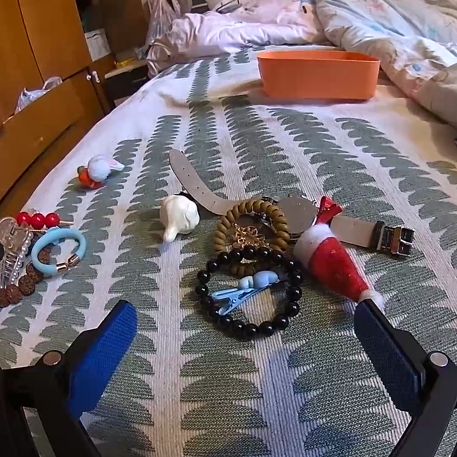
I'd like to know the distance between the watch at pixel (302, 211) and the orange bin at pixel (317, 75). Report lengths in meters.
They're about 0.263 m apart.

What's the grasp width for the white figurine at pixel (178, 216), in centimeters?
About 3.2 cm, judging by the image.

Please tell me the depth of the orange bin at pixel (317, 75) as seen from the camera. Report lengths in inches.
About 13.4 in.

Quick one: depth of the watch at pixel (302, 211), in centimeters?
19.6 cm or so.

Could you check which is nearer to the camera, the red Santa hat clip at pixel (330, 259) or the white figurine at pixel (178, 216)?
Looks like the red Santa hat clip.

